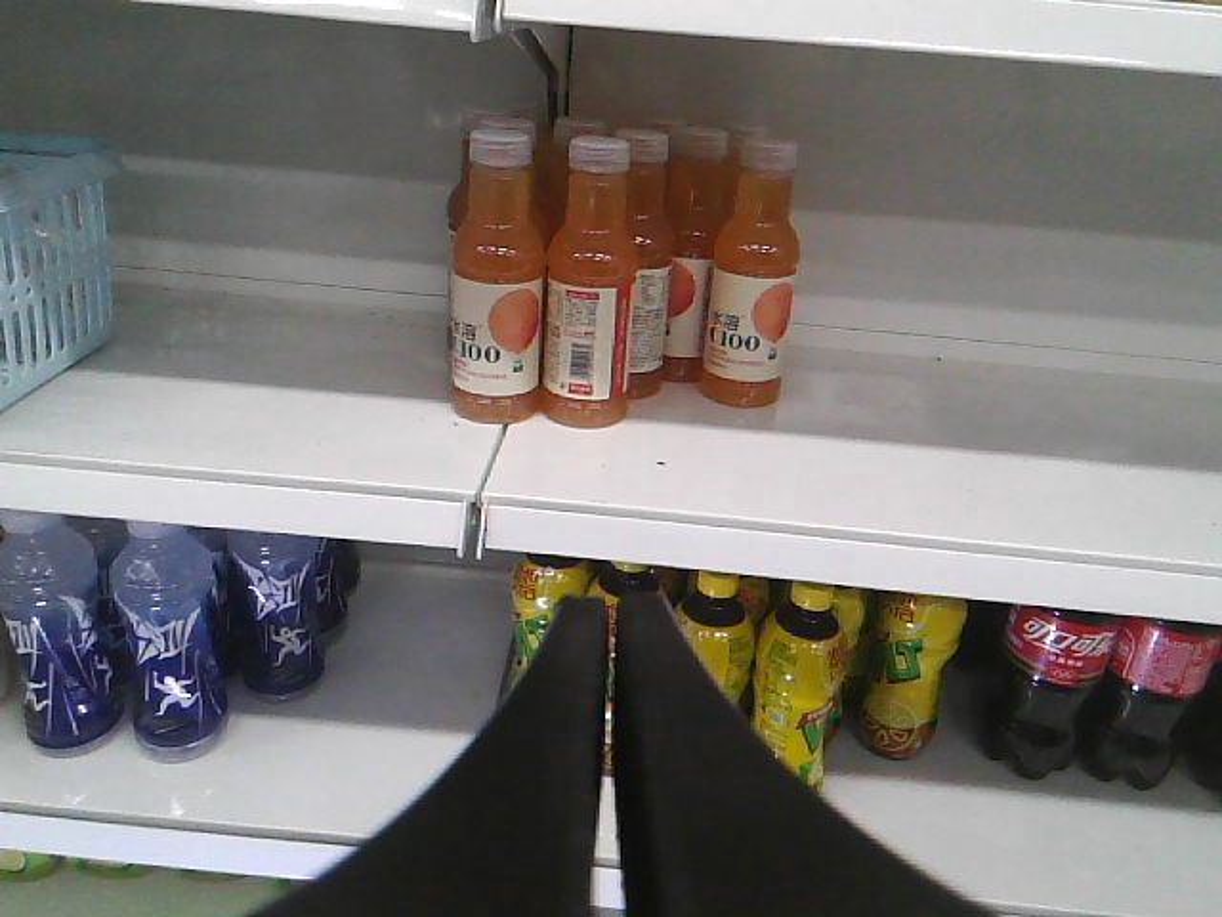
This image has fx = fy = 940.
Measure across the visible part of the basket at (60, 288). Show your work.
Physical span ≈ 18.5 cm
Edge pixels: (60, 136), (60, 371)
Span in pixels = 371 - 136 = 235 px
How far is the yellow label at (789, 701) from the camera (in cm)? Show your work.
Physical span ≈ 5.5 cm
Edge pixels: (756, 695), (831, 710)
Span in pixels = √((831 - 756)² + (710 - 695)²) = 76 px
Depth = focal length × physical span / span in pixels = 940 × 5.5 / 76 = 68.0 cm
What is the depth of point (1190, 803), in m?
0.80
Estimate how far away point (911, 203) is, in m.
0.83
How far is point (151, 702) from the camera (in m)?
0.74
